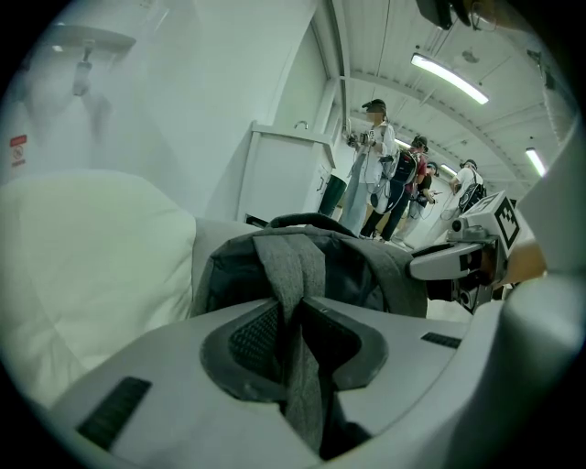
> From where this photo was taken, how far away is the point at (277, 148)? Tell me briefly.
78.8 centimetres.
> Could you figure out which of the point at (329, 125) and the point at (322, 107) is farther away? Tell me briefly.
The more distant is the point at (329, 125).
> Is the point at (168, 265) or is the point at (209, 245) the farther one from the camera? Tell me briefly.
Farther: the point at (209, 245)
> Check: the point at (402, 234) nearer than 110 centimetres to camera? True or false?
false
